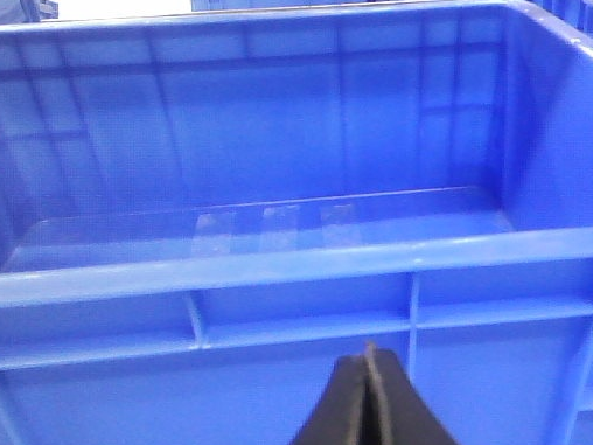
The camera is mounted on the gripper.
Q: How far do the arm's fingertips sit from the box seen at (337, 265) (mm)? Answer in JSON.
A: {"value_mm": 60}
